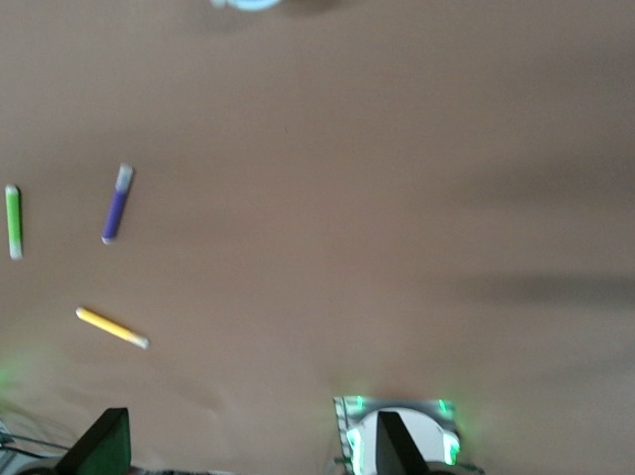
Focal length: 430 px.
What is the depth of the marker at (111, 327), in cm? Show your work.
True size ≈ 13.9 cm
Edge pixels: (76, 310), (148, 345)
Apparent size = √((148 − 76)² + (345 − 310)²) = 80 px
Distance = focal length × true size ÷ apparent size = 430 × 13.9 ÷ 80 = 74.7 cm
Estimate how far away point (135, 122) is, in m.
0.534
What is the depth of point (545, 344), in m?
0.587
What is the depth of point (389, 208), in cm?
52.7
